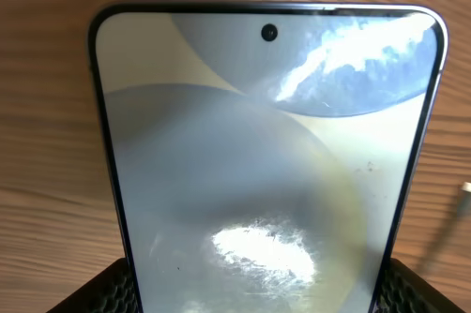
**How do I reposition the tool tip sideways and up or down so it's aimed at the phone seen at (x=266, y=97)? A rough figure will do.**
5 mm right and 57 mm up

